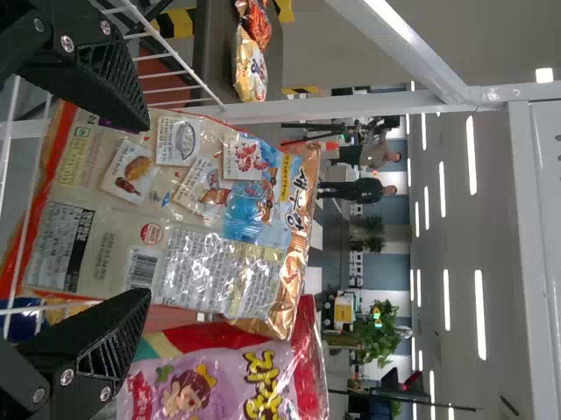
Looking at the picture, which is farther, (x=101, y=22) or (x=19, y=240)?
(x=19, y=240)

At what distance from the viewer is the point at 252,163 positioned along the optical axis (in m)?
0.266

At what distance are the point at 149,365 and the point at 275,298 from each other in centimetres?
10.0

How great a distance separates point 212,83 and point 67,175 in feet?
2.401

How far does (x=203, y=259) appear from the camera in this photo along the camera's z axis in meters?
0.252

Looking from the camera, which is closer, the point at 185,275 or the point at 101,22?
the point at 101,22

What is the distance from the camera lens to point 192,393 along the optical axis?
236 mm

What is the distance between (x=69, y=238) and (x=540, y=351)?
0.331 metres

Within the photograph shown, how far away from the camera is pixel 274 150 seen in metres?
0.276

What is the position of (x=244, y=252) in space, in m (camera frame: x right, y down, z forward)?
(-0.030, 0.034, 0.261)

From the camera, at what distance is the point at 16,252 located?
0.235 metres

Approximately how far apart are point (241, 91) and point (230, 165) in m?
0.806

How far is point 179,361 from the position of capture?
0.810 feet

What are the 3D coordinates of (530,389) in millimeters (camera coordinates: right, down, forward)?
(170, 126, 236)

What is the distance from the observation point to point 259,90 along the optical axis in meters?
1.065

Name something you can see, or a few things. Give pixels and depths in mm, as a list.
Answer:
- Saewookkang (210, 220): 255 mm

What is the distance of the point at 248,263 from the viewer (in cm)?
26.2
